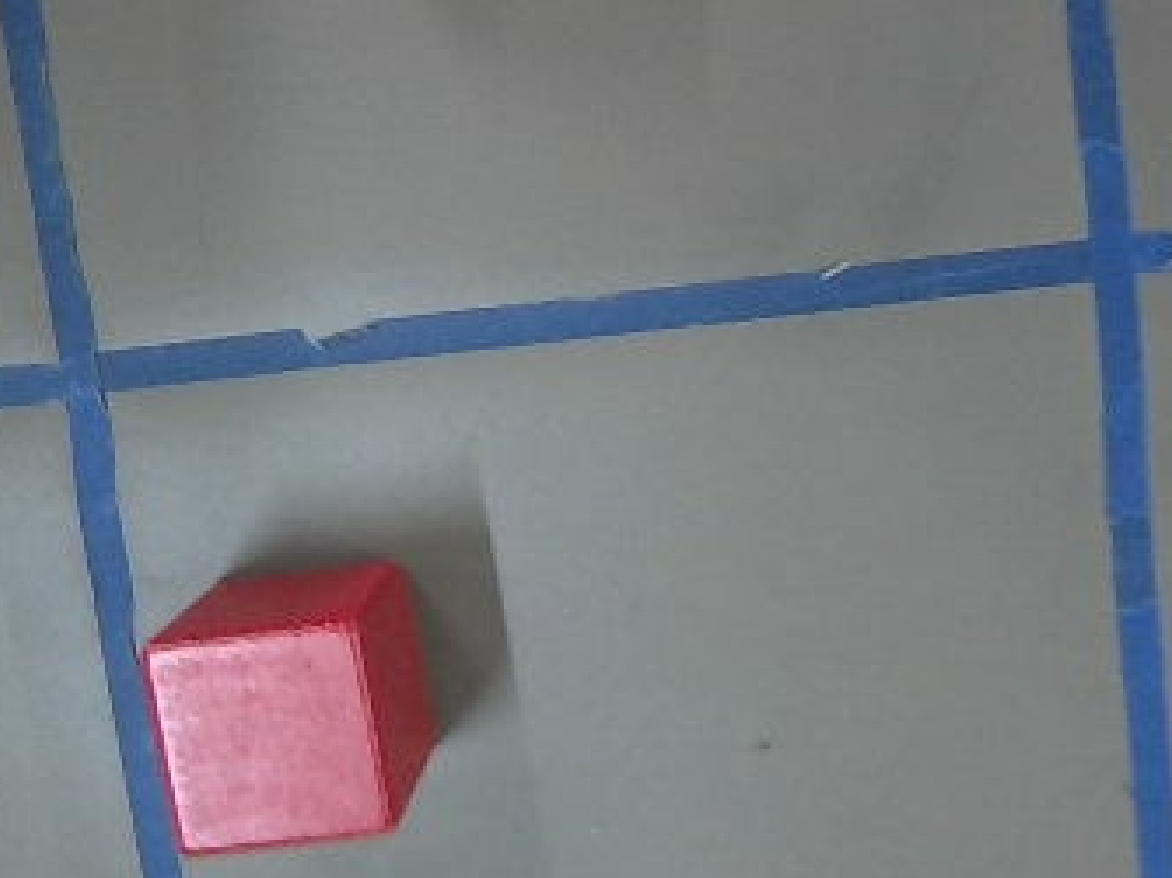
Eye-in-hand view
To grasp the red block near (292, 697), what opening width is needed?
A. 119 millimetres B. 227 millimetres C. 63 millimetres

C.

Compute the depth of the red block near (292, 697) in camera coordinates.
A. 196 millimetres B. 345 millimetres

B.

